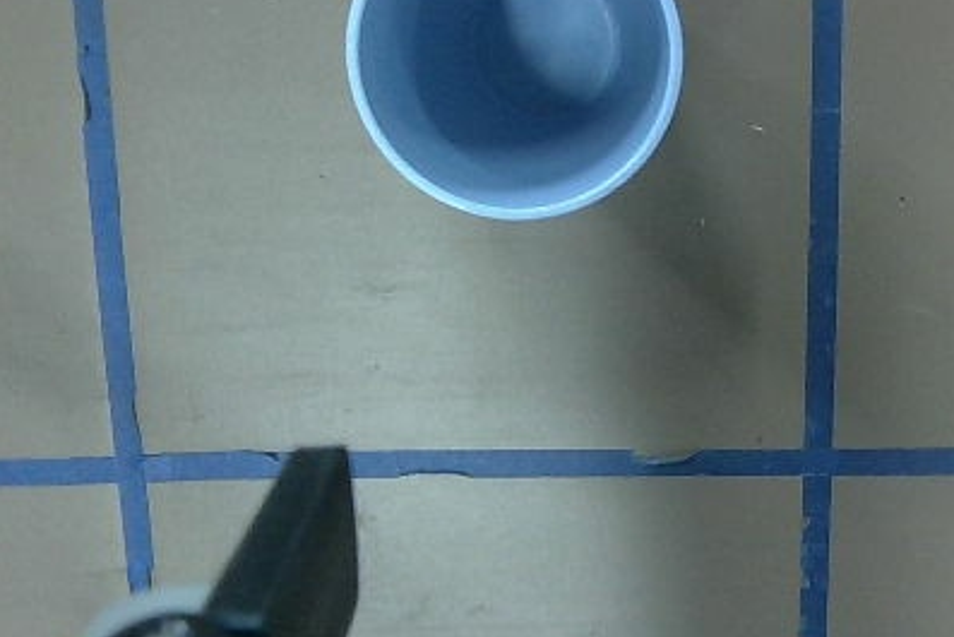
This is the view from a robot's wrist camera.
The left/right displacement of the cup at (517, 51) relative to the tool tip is 46 mm to the left.
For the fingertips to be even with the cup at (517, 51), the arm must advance 216 mm.
